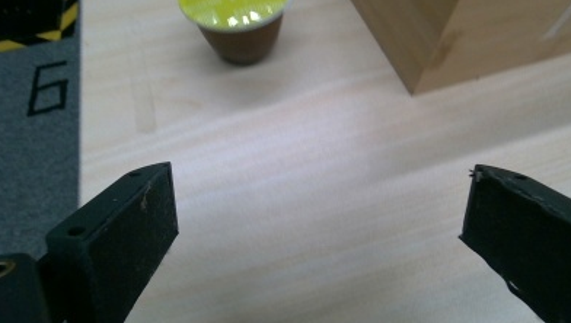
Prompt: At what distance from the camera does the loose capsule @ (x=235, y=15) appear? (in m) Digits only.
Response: 0.138

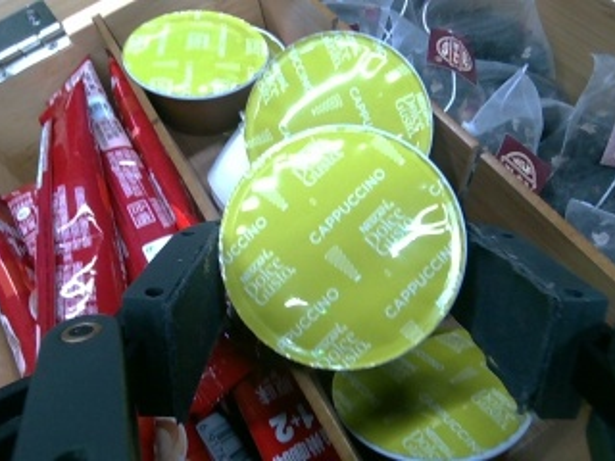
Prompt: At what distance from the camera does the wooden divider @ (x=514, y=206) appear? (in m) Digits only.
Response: 0.107

